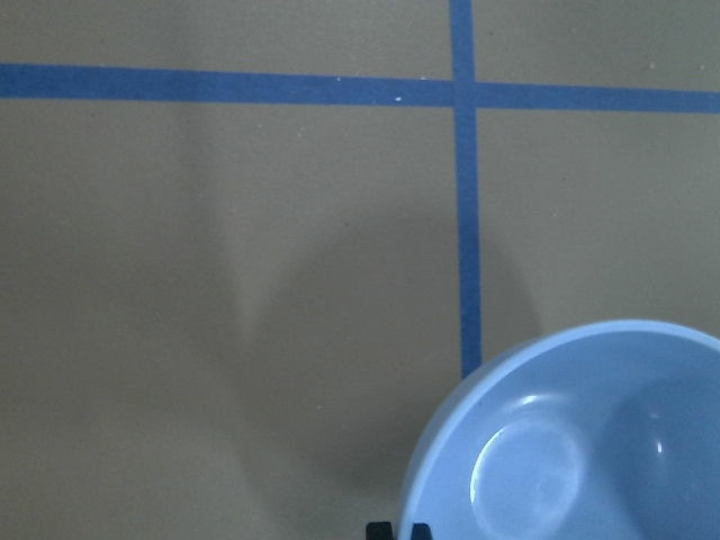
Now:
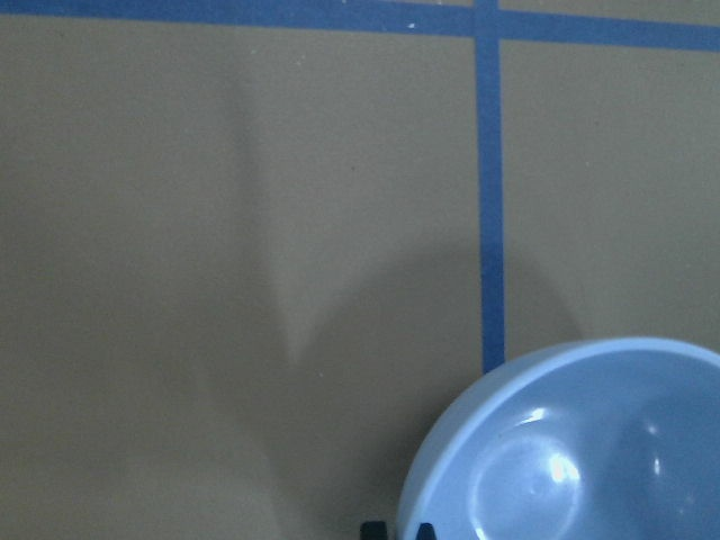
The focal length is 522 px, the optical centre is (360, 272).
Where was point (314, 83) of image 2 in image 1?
[312, 151]
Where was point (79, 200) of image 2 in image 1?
[104, 259]
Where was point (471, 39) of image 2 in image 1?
[451, 109]
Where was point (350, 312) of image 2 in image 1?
[342, 351]
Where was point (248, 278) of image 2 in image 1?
[252, 324]
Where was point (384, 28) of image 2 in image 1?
[373, 102]
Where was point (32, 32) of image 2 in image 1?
[65, 113]
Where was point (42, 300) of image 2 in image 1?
[70, 347]
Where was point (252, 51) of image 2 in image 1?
[257, 125]
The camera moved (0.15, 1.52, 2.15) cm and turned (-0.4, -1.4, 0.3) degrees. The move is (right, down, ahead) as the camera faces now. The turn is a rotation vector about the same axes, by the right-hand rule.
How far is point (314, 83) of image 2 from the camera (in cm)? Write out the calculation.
Match in image 1: (312, 151)
Lens distortion: small
Corrected for the turn = (312, 151) rotated by (0.4, 1.4, -0.3) degrees = (324, 148)
Shift in y = 148 - 83 = 65 px
Pixels from centre = 148 - 272 = -124 px
Depth = (focal length × move down - pixels from centre × move ahead) / shift = (522 × 1.52 - (-124) × 2.15) / 65 = (793.44 - (-266.6)) / 65 = 1060.04 / 65 = 16.3 cm
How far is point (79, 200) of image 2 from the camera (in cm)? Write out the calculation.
Match in image 1: (104, 259)
Lens distortion: small
Corrected for the turn = (104, 259) rotated by (0.4, 1.4, -0.3) degrees = (120, 257)
Shift in y = 257 - 200 = 57 px
Pixels from centre = 257 - 272 = -15 px
Depth = (focal length × move down - pixels from centre × move ahead) / shift = (522 × 1.52 - (-15) × 2.15) / 57 = (793.44 - (-32.25)) / 57 = 825.69 / 57 = 14.5 cm
